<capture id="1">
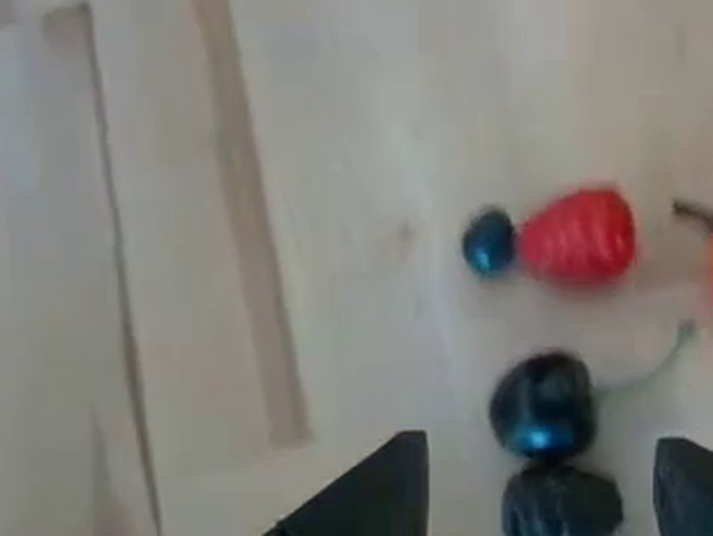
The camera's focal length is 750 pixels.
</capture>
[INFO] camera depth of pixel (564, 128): 196 millimeters
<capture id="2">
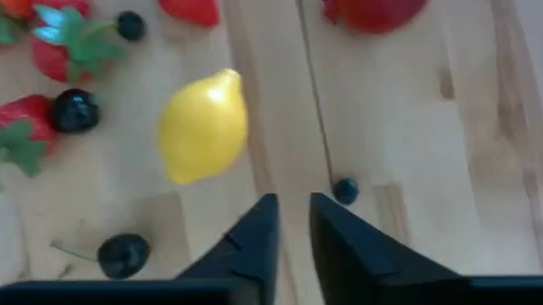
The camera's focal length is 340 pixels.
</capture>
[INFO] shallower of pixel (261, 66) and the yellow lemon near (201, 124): the yellow lemon near (201, 124)
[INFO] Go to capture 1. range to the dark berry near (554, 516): 149 millimeters
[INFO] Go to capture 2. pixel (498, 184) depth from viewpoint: 211 millimeters
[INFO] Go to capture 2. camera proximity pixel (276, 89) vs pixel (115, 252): pixel (115, 252)
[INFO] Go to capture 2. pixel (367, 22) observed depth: 179 millimeters
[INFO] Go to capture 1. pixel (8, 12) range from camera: 266 millimeters
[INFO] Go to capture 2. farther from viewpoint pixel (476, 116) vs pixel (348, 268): pixel (476, 116)
